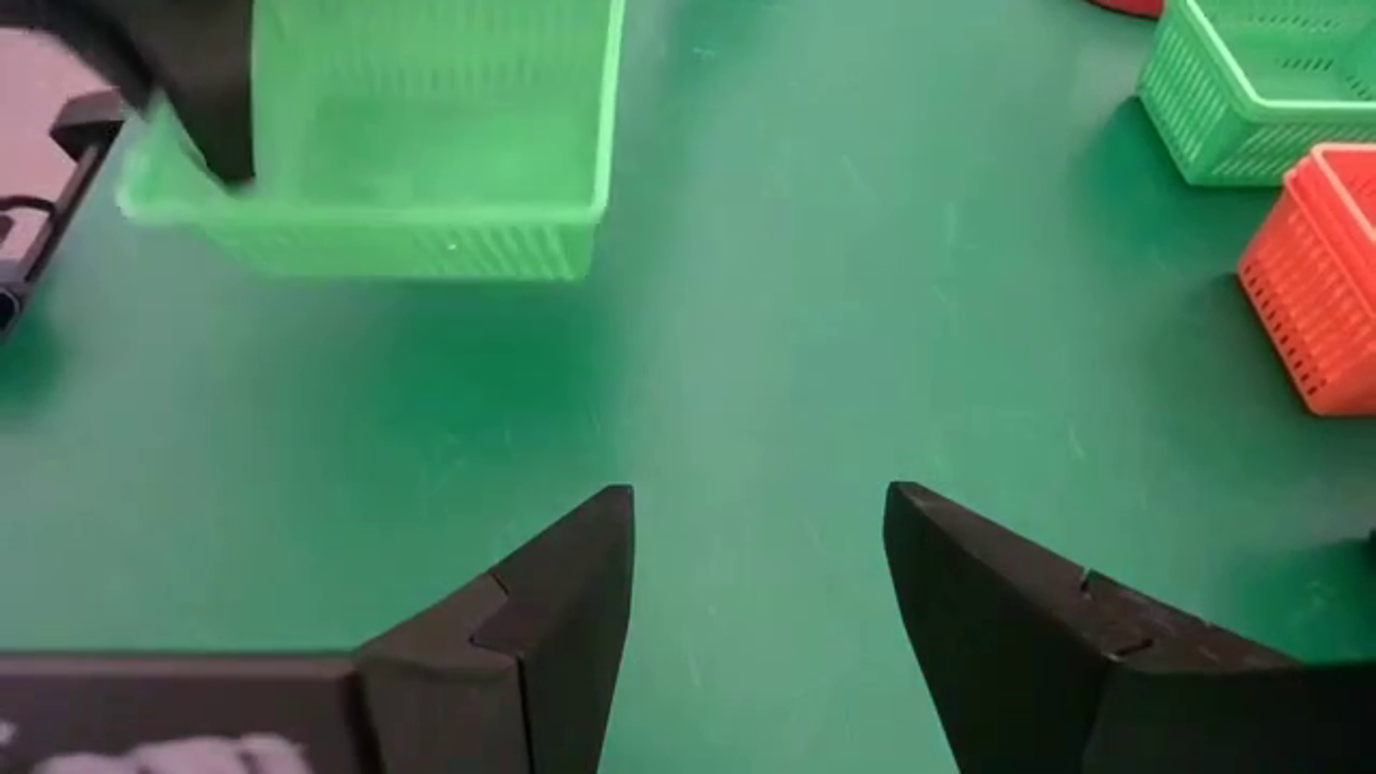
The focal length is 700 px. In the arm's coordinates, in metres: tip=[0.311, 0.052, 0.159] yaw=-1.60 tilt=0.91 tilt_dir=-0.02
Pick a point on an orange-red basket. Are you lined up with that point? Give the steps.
Orange-red basket: pixel (1306, 269)
Going straight down, the gripper lands at: (722, 680)
Gap right in the image ≈ 0.260 m
Gap up in the image ≈ 0.166 m
Image right, in the arm's axes = (cos(yaw), sin(yaw)) = (cos(-1.60), sin(-1.60)) = (-0.029, -1.000)
Image up, in the arm's axes = (-sin(yaw), cos(yaw)) = (1.000, -0.029)
Move = gap right · image right + gap up · image up = 0.260 · (-0.029, -1.000) + 0.166 · (1.000, -0.029) = (0.158, -0.265) m
New position = tip + move = (0.311, 0.052) + (0.158, -0.265) = (0.469, -0.213) m
Length of the move = √(0.158² + (-0.265)²) = 0.309 m
Lined up (within 0.02 m)? 0.309 ≥ 0.02, so no
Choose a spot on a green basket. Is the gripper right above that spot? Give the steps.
Green basket: pixel (1215, 99)
Going straight down, the gripper lands at: (722, 680)
Gap right in the image ≈ 0.254 m
Gap up in the image ≈ 0.269 m
Image right, in the arm's axes = (cos(yaw), sin(yaw)) = (cos(-1.60), sin(-1.60)) = (-0.029, -1.000)
Image up, in the arm's axes = (-sin(yaw), cos(yaw)) = (1.000, -0.029)
Move = gap right · image right + gap up · image up = 0.254 · (-0.029, -1.000) + 0.269 · (1.000, -0.029) = (0.262, -0.262) m
New position = tip + move = (0.311, 0.052) + (0.262, -0.262) = (0.573, -0.210) m
Length of the move = √(0.262² + (-0.262)²) = 0.371 m
Lined up (within 0.02 m)? 0.371 ≥ 0.02, so no
